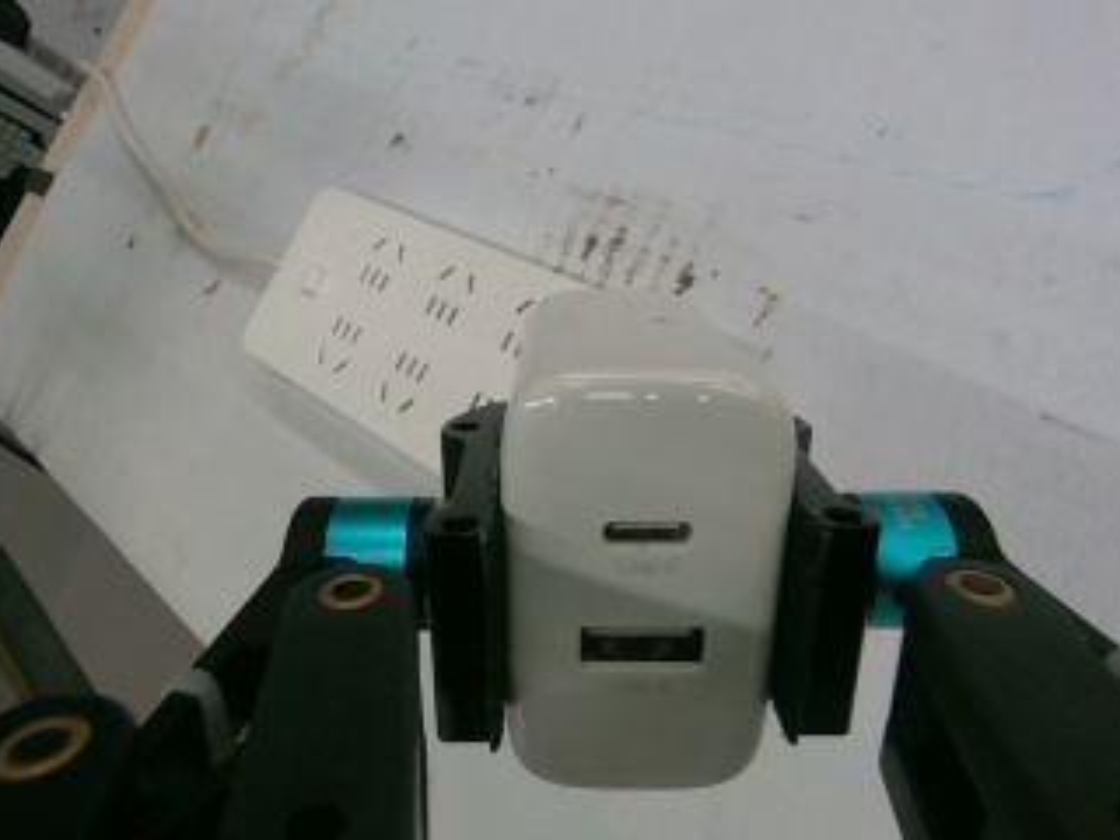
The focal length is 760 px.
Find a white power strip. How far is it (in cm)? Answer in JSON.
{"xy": [386, 323], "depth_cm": 31.0}
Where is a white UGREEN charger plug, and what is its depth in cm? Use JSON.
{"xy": [649, 442], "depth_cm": 7.8}
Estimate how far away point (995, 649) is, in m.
0.06
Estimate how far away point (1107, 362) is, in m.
0.21
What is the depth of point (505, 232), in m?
0.33
